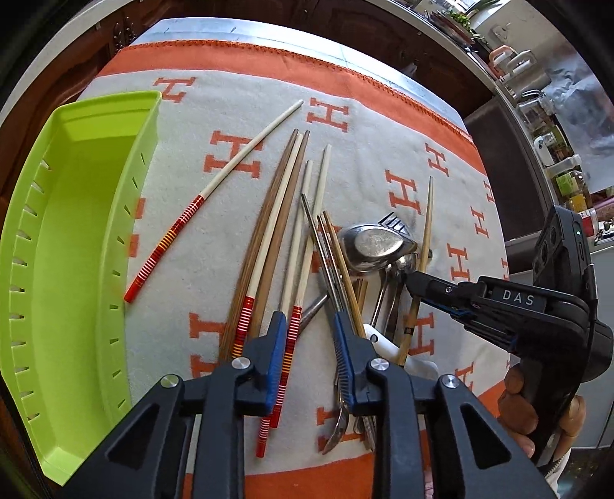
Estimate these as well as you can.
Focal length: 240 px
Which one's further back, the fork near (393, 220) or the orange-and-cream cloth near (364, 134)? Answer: The orange-and-cream cloth is further away.
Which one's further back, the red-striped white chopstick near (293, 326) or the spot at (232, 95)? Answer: The spot at (232, 95) is further away.
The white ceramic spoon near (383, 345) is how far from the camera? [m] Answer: 0.170 meters, roughly.
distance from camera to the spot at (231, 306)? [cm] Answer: I'd say 14.9 centimeters.
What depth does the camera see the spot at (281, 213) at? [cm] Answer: Looks like 17.3 centimeters.
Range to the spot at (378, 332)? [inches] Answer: It's 6.8 inches away.
